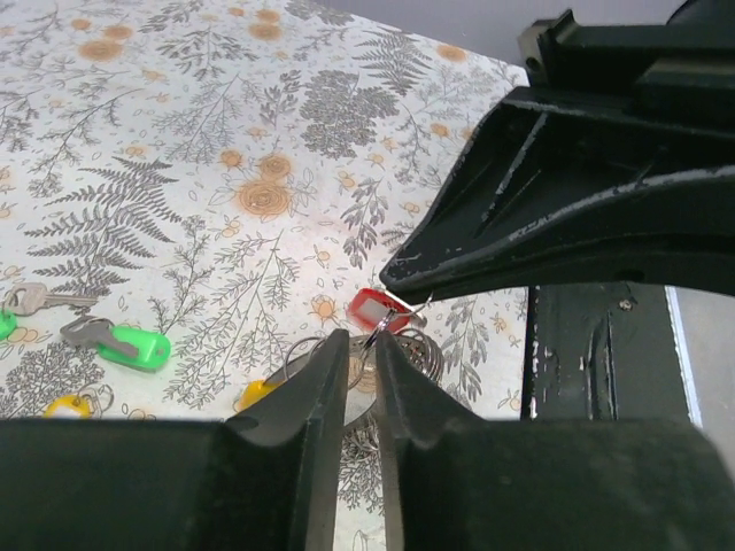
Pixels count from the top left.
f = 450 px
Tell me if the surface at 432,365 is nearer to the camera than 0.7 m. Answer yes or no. yes
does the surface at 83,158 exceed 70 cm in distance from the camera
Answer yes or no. no
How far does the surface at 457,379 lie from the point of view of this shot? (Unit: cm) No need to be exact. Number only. 31
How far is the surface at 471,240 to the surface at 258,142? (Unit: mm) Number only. 319
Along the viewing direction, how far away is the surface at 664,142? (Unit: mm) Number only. 119
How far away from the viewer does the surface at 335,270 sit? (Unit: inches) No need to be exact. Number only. 14
